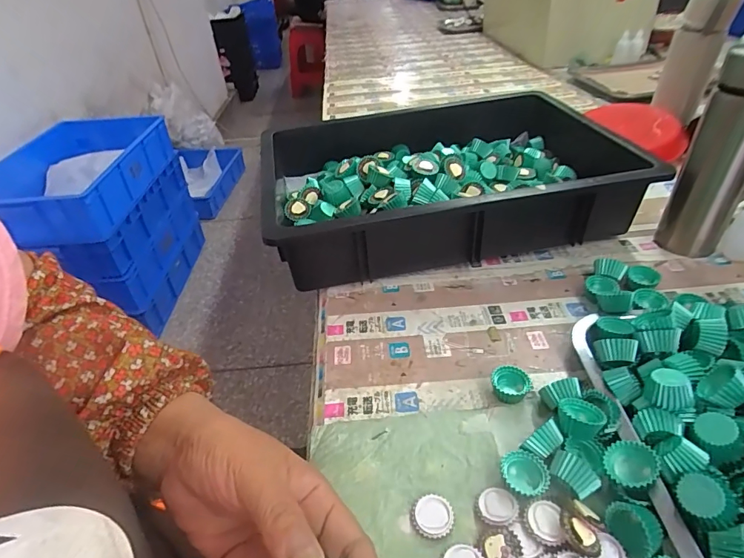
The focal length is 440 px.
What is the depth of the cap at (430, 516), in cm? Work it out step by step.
Endpoints: (432, 493), (432, 539)
Real size ~ 3.1 cm
Size in the image = 539 - 493 = 46 px
Distance = focal length * real size / size in the image = 440 * 3.1 / 46 = 29.7 cm
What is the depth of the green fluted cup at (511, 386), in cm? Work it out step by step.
Endpoints: (491, 384), (532, 384)
Real size ~ 3.5 cm
Size in the image = 532 - 491 = 41 px
Distance = focal length * real size / size in the image = 440 * 3.5 / 41 = 37.6 cm
